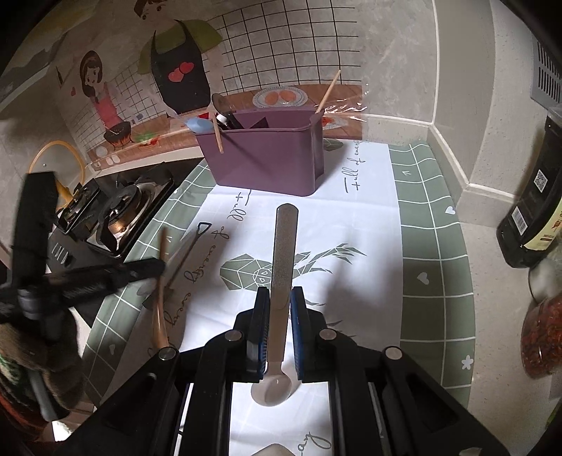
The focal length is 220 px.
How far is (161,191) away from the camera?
0.374 metres

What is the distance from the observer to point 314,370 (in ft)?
0.207

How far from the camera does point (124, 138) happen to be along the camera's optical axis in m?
0.558

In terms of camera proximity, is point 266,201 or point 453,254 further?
point 266,201

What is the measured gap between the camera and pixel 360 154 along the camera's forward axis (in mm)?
348

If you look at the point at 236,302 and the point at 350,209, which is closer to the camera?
the point at 236,302

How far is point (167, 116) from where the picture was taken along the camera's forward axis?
0.467m

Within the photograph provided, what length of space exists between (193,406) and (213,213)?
30.1 cm

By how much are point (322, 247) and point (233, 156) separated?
0.180 metres

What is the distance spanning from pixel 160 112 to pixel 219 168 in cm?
35.5

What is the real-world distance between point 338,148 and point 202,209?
26.6 cm

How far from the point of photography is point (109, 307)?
22.9 centimetres

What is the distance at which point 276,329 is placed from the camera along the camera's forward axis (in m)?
0.108

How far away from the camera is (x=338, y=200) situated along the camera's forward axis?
28.8cm

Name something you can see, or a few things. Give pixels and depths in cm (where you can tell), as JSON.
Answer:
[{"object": "dark ladle", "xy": [221, 105], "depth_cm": 30.1}, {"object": "blue spoon", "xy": [198, 124], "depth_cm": 28.6}, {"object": "dark bottle", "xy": [533, 217]}]

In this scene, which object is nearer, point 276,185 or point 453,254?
point 453,254

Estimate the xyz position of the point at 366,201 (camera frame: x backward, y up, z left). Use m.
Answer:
(-0.277, 0.050, -0.118)

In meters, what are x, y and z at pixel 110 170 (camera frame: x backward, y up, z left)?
(-0.656, 0.279, 0.702)
